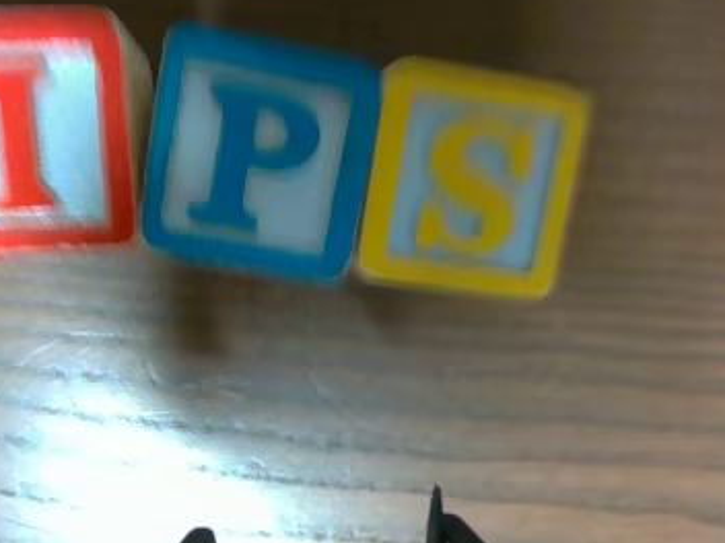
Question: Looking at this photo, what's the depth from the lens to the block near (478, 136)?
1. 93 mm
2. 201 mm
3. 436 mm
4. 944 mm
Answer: 1

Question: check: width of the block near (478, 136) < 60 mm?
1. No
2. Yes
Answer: 2

